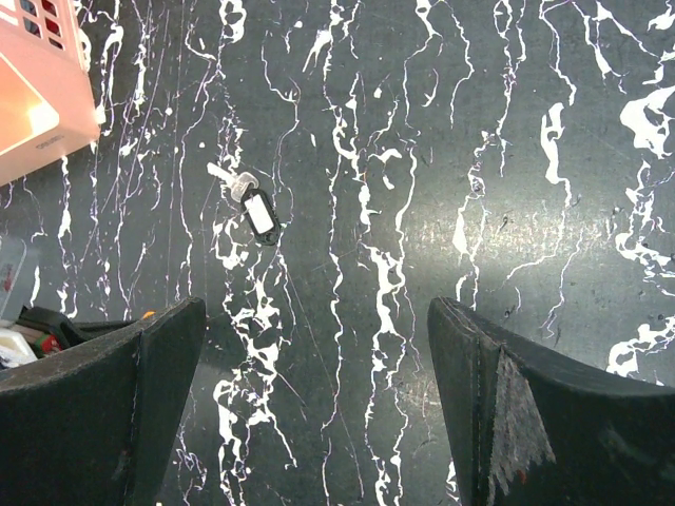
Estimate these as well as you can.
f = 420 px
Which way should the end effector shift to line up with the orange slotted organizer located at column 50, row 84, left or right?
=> left
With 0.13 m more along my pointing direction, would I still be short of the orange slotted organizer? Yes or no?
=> yes
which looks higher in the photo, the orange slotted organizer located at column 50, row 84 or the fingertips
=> the orange slotted organizer located at column 50, row 84
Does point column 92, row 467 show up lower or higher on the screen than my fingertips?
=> lower
